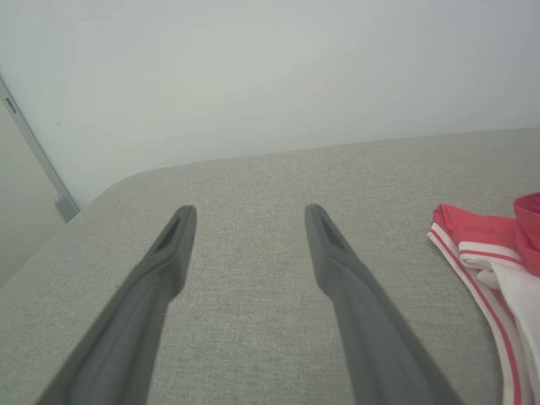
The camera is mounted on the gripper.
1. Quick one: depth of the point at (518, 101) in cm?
Roughly 54.2 cm.
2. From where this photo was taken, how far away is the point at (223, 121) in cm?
Roughly 63.4 cm.
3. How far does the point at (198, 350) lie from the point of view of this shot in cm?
Roughly 20.1 cm.
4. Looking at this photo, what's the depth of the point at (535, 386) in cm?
Roughly 13.6 cm.
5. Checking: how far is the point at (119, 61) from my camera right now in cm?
Roughly 58.1 cm.
